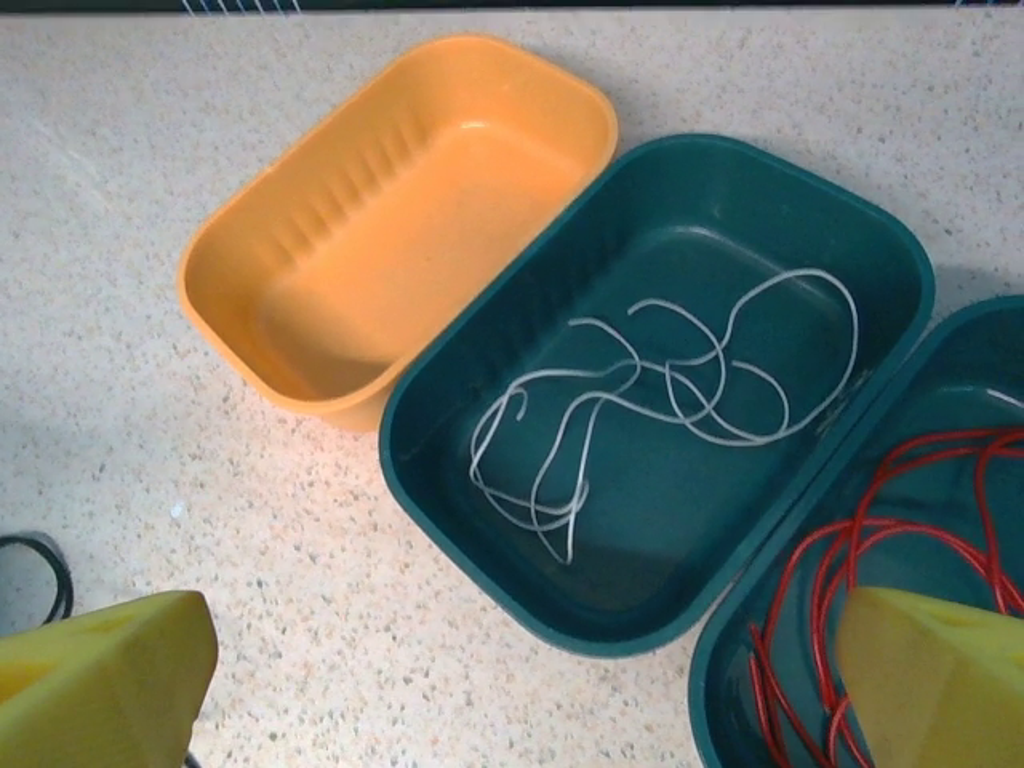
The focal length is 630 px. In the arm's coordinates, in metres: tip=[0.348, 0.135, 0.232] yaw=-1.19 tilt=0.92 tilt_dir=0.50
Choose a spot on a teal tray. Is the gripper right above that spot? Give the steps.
Teal tray: at (751, 168)
Spot straight below the gripper: (597, 670)
Gap right in the image ≈ 0.095 m
Gap up in the image ≈ 0.228 m
Image right, in the arm's axes = (cos(yaw), sin(yaw)) = (cos(-1.19), sin(-1.19)) = (0.372, -0.928)
Image up, in the arm's axes = (-sin(yaw), cos(yaw)) = (0.928, 0.372)
Move = gap right × image right + gap up × image up = 0.095 × (0.372, -0.928) + 0.228 × (0.928, 0.372) = (0.247, -0.003) m
New position = tip + move = (0.348, 0.135) + (0.247, -0.003) = (0.595, 0.132) m
Distance to move = √(0.247² + (-0.003)²) = 0.247 m
Lined up (within 0.02 m)? 0.247 ≥ 0.02, so no
